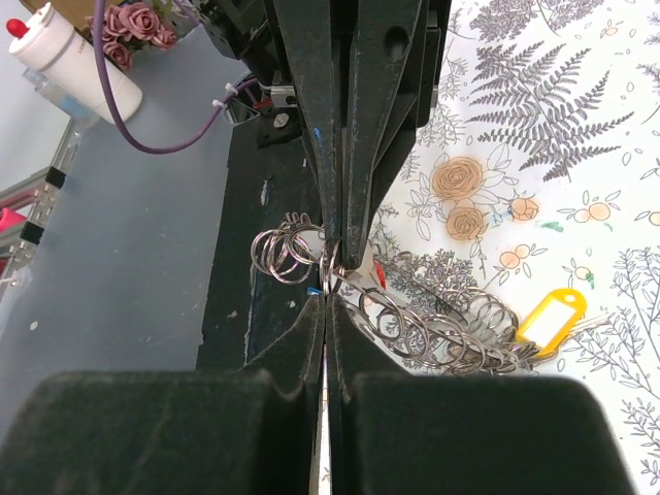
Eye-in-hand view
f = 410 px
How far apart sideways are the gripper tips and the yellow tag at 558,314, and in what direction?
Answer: 136 millimetres right.
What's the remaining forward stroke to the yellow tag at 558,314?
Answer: 44 millimetres.
